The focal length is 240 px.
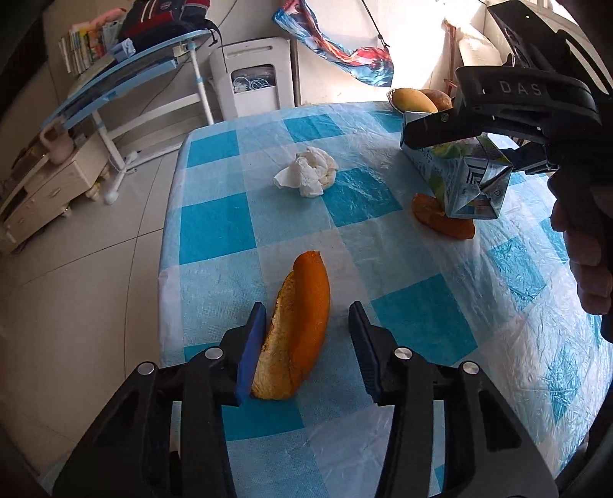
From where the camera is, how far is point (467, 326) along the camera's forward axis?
0.377ft

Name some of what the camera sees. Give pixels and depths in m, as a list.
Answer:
- orange peel [296, 325]: 0.105 m

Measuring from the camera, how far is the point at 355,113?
259 mm

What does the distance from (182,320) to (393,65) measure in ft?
4.208

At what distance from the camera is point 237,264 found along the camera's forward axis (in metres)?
0.145

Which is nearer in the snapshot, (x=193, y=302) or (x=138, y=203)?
(x=193, y=302)

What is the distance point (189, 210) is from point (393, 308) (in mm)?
164

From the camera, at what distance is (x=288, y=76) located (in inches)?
34.17

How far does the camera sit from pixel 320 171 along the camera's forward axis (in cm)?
17.7

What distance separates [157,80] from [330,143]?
4.127 feet

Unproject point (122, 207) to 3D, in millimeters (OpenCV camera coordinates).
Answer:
(-839, -192, 837)

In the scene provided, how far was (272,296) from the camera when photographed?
133 millimetres

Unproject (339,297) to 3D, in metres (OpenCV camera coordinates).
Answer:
(0.020, 0.028, 0.132)

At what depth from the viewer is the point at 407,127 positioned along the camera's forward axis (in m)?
0.122

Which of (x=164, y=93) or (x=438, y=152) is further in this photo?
(x=164, y=93)

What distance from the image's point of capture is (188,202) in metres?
0.177

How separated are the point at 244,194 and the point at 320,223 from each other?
6.7cm

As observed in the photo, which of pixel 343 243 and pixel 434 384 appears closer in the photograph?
pixel 434 384
